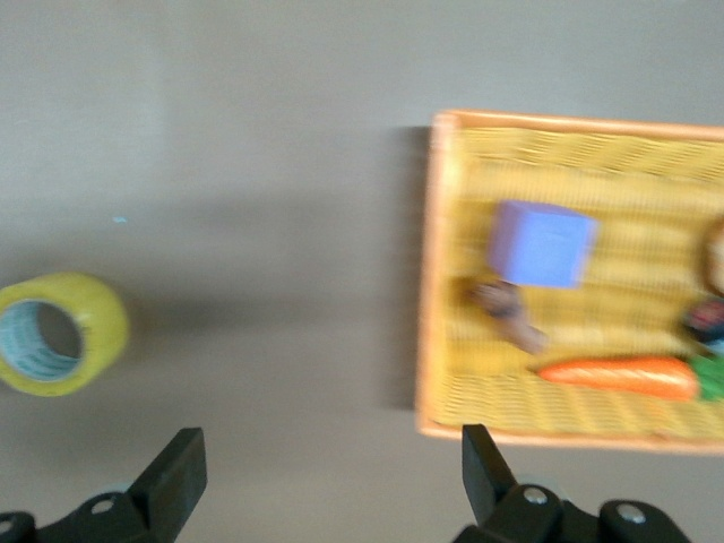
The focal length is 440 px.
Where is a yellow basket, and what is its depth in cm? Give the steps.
Location: (647, 180)
Opposite edges: (568, 444), (586, 119)
Apparent size = sqrt((586 - 568)**2 + (444 - 119)**2) = 325 px
Actual size ~ 28.2 cm
Distance = focal length * actual size / apparent size = 440 * 28.2 / 325 = 38.2 cm
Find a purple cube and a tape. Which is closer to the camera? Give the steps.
Purple cube: at (541, 242), depth ~ 35.9 cm
Tape: at (36, 370), depth ~ 41.3 cm
Comparison: 35.9 < 41.3
Answer: purple cube
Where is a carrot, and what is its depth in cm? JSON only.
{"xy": [668, 378], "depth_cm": 41.6}
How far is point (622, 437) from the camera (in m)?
0.40
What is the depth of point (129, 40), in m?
0.38
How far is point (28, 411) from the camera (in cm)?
45.8
